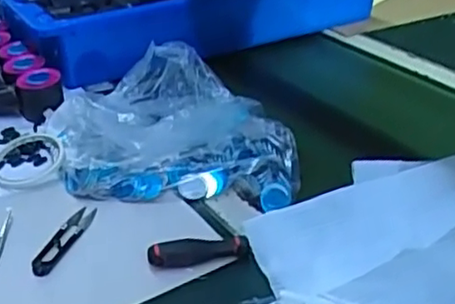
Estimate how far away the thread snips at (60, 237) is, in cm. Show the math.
Edges: (94, 208), (36, 276)
Physical size ≈ 8.7 cm
Size in the image = √((94 - 36)² + (276 - 208)²) = 89 px
Focal length ≈ 650 px
Distance from the camera = focal length · physical size / size in the image = 650 · 8.7 / 89 = 63.5 cm
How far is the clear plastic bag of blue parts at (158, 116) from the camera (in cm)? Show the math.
Edges: (46, 122), (295, 142)
Physical size ≈ 28.2 cm
Size in the image = √((295 - 46)² + (142 - 122)²) = 250 px
Distance from the camera = focal length · physical size / size in the image = 650 · 28.2 / 250 = 73.3 cm
